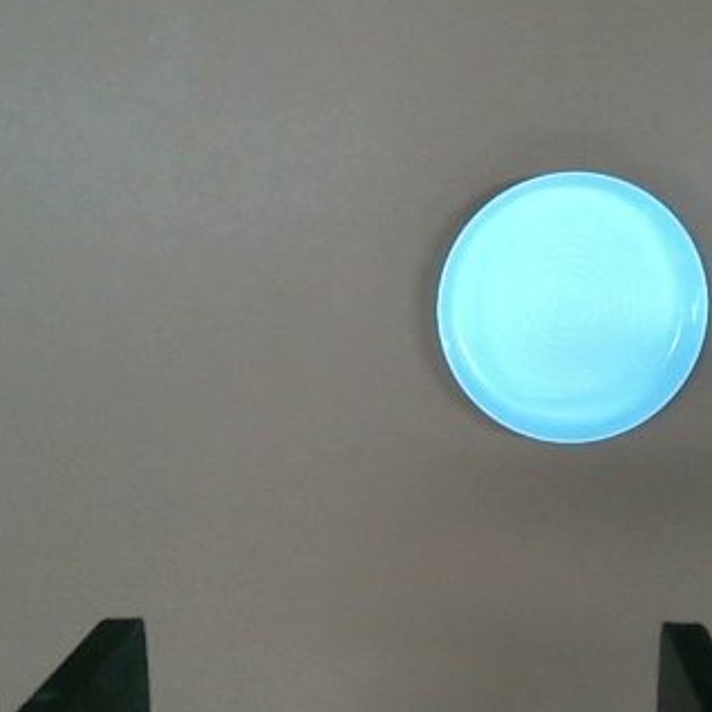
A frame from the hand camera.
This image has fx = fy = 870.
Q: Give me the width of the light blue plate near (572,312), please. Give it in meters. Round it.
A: 0.19m
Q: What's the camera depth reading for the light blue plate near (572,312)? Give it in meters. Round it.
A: 0.61m
